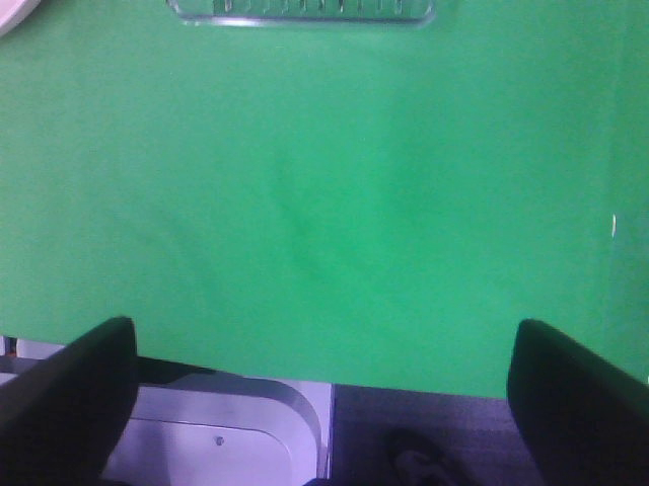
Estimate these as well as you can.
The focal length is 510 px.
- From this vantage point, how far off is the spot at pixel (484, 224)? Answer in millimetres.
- The depth is 311 millimetres.
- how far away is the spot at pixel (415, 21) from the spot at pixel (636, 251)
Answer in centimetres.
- Best guess: 18.9 centimetres.
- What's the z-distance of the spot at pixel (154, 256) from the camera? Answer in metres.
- The depth is 0.337 metres.
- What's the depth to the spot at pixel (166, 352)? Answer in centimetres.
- Estimated at 34.9 centimetres.
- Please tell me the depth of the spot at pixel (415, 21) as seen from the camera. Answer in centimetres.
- Close to 29.2 centimetres.
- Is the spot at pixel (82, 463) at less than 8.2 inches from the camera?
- yes
